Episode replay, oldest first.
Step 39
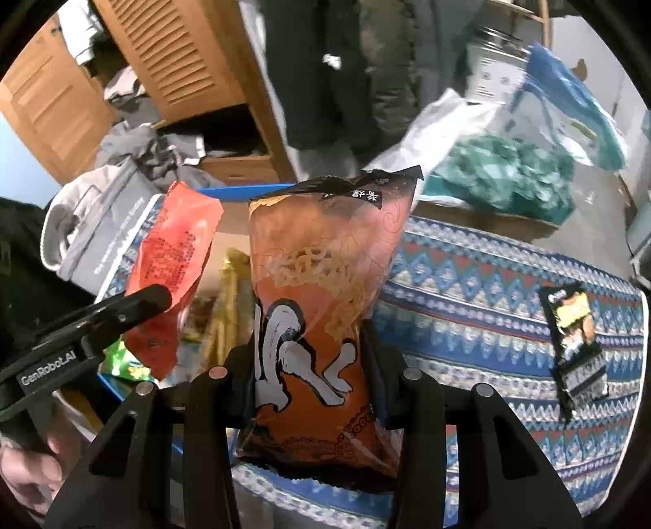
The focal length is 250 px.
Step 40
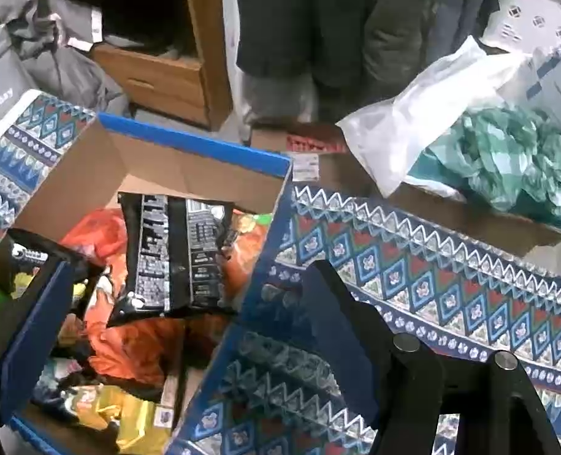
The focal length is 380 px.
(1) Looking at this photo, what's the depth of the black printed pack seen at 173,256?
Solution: 244 mm
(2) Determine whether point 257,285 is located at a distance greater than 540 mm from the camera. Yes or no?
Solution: no
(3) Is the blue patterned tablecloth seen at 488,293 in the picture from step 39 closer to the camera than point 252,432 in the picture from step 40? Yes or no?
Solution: yes
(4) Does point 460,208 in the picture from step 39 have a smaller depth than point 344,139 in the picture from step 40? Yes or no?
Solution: yes
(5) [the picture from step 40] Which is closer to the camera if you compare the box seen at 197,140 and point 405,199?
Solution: the box seen at 197,140
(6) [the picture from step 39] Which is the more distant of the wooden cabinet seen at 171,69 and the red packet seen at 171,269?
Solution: the wooden cabinet
